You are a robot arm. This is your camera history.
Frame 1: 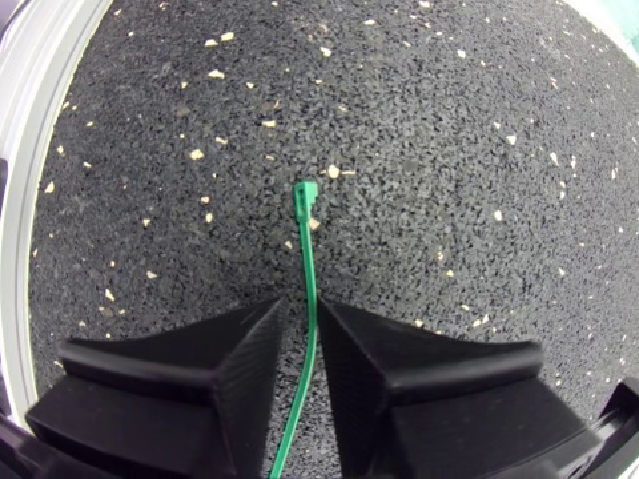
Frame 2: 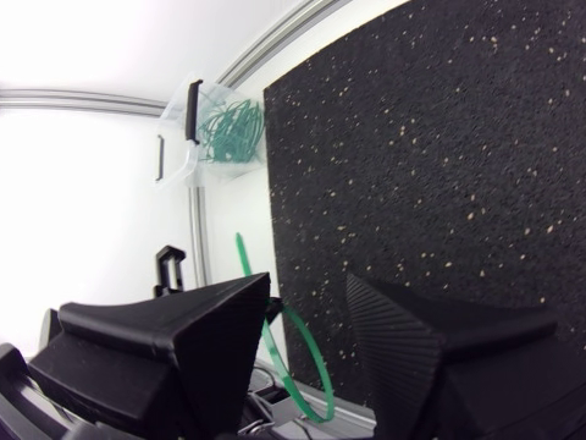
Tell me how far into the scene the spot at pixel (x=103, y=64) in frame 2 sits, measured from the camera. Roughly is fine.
~47 centimeters.
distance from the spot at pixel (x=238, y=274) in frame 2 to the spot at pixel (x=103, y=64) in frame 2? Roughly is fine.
~62 centimeters.
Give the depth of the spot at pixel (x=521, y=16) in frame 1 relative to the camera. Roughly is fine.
~12 centimeters.
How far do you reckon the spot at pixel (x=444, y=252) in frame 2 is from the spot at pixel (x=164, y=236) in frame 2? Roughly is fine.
~72 centimeters.
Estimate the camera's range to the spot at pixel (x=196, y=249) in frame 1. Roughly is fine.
~12 centimeters.
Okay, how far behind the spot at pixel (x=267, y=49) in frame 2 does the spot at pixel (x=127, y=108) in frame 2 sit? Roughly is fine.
~15 centimeters.
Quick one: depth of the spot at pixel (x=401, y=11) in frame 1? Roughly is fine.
~12 centimeters.
